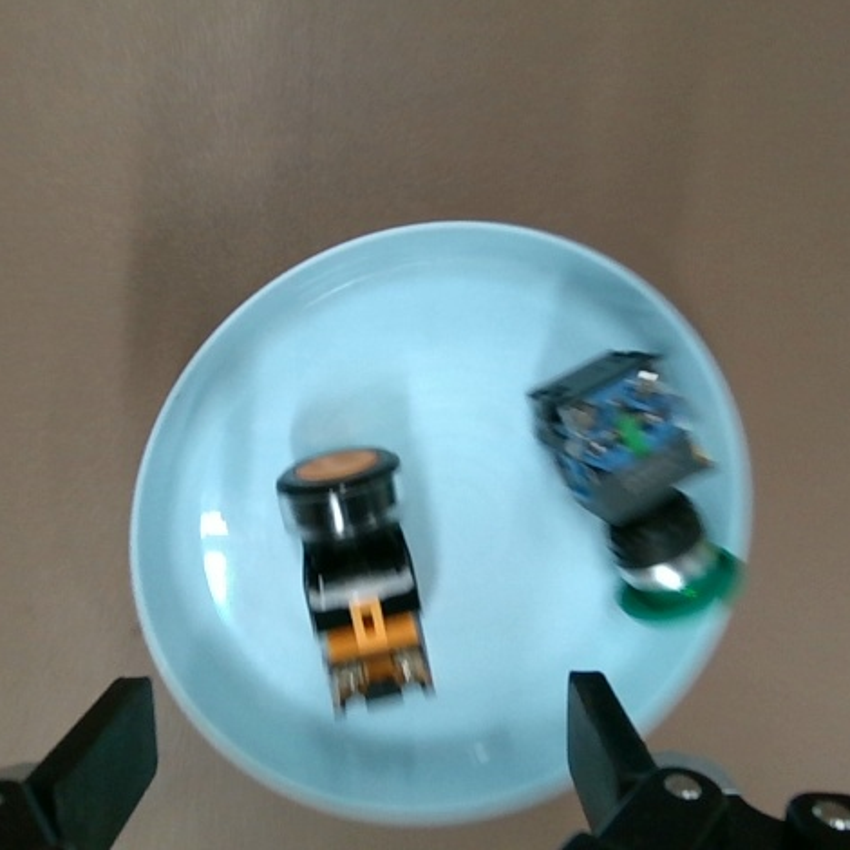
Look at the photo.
What is the longest dimension of the switch at [351, 577]?
A: 14 centimeters B: 7 centimeters C: 10 centimeters D: 21 centimeters
B
At what distance from the camera does the switch at [351, 577] appear?
A: 12 centimeters B: 28 centimeters C: 19 centimeters D: 42 centimeters
C
Judging by the image, how wide do you think the switch at [351, 577] is? Roughly is fine.
3 centimeters
